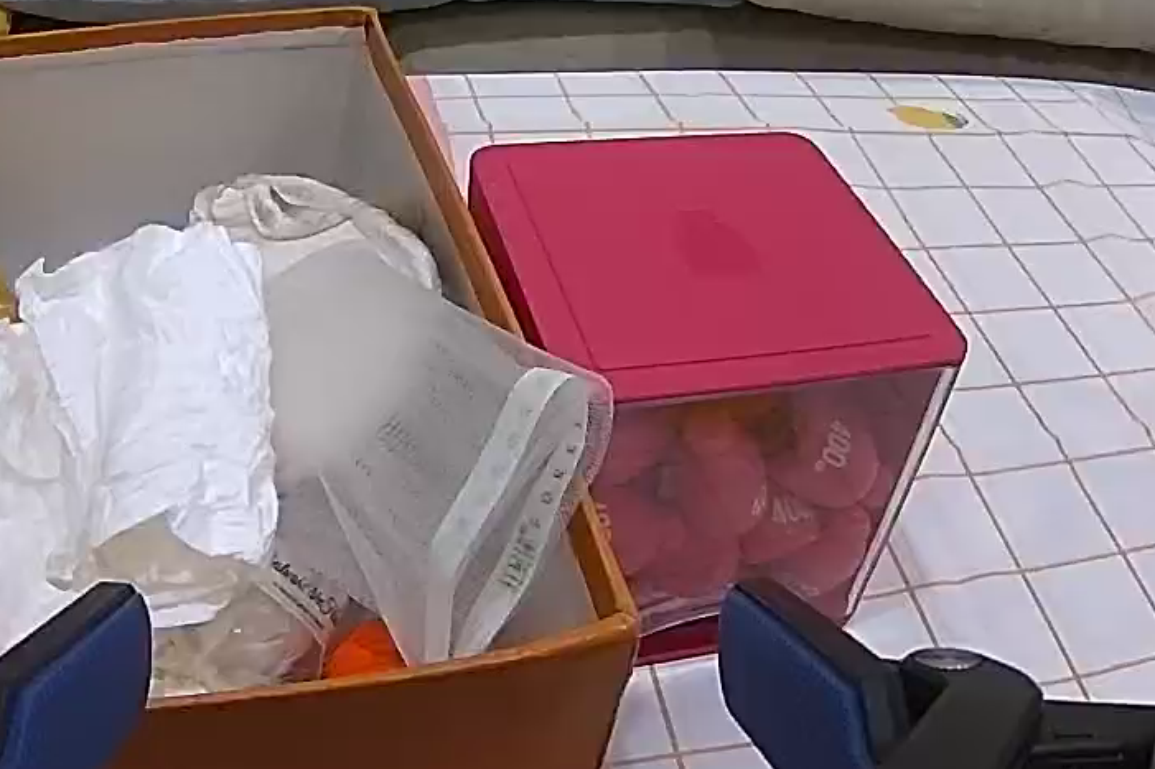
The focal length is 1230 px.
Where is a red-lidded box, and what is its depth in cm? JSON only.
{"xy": [780, 359], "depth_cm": 29.9}
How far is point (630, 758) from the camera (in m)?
0.334
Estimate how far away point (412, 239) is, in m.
0.365
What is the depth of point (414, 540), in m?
0.265
